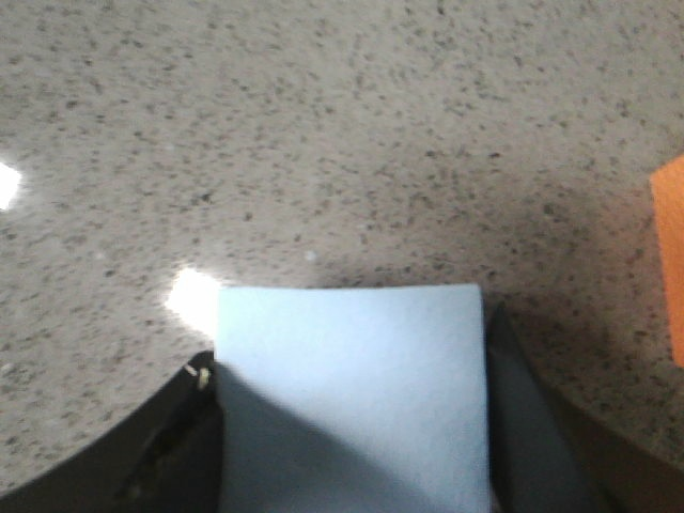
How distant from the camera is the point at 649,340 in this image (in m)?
0.163

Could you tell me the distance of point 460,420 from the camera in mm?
107

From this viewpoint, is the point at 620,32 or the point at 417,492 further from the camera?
the point at 620,32

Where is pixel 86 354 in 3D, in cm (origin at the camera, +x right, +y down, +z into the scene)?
(-9.1, 3.9, 19.0)

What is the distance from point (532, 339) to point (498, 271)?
0.077 feet

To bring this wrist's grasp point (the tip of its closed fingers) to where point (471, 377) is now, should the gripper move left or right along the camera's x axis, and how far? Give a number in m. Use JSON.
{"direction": "right", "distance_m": 0.024}

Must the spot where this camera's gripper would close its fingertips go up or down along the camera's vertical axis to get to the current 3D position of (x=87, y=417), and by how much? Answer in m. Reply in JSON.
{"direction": "down", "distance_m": 0.028}

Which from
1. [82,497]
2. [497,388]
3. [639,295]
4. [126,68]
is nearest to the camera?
[82,497]

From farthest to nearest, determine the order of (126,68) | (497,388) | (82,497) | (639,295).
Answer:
(126,68) > (639,295) > (497,388) > (82,497)

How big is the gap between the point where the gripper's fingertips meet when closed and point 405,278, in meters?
0.068

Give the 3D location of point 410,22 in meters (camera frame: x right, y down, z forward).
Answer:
(0.026, -0.079, 0.189)

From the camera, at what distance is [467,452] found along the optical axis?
10.6 centimetres

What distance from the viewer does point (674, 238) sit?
6.16 inches

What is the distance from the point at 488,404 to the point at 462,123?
108 millimetres

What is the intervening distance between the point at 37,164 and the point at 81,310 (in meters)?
0.062

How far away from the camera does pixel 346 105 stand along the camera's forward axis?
7.46 inches

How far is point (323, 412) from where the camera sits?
0.360 ft

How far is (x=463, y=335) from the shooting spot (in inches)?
4.34

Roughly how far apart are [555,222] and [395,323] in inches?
3.44

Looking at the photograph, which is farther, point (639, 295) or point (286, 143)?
point (286, 143)

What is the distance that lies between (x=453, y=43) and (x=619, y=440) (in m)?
0.147

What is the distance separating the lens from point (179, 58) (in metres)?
0.203

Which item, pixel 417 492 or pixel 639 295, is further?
pixel 639 295

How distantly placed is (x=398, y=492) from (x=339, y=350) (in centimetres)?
3.0

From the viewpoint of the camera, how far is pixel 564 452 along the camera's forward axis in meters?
0.073

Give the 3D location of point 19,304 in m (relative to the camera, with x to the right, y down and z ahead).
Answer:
(-0.119, 0.022, 0.199)

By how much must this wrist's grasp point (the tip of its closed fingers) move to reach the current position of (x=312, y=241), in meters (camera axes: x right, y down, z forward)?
(-0.012, -0.033, 0.069)
